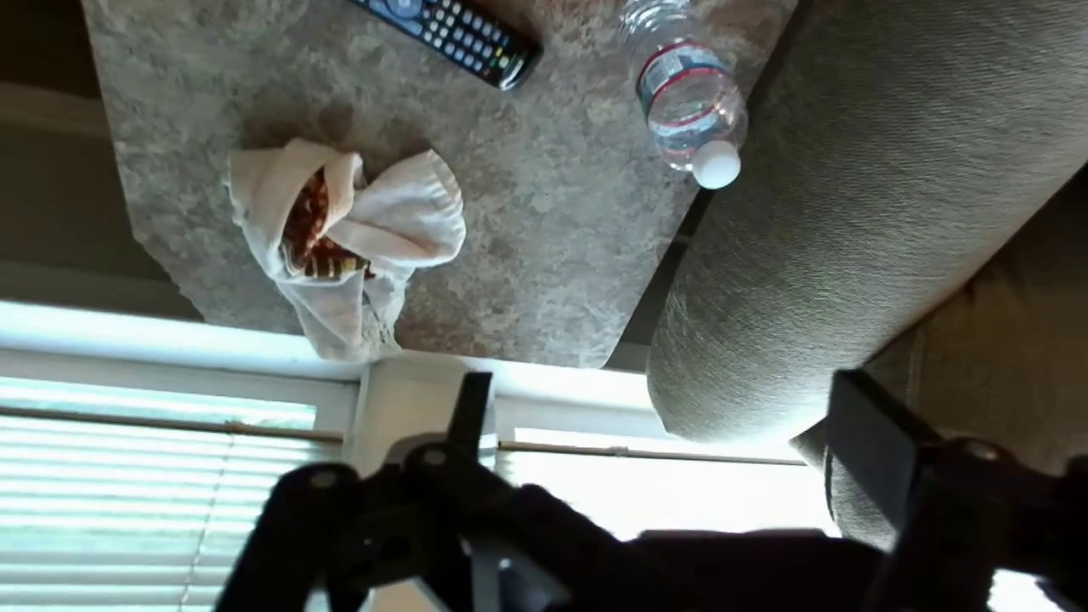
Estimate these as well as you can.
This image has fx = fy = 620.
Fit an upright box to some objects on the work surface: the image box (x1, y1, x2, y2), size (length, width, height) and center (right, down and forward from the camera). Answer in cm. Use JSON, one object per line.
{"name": "white cloth", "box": [229, 139, 466, 361], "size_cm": [27.8, 18.2, 8.8], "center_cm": [-16.6, -3.5, 61.6]}

